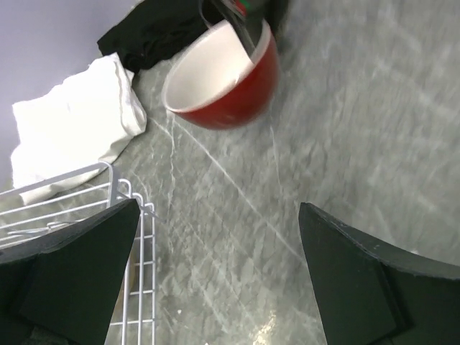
Q: The distance from the gripper fingertips to the folded white cloth @ column 72, row 133 is what?
A: 39.3 centimeters
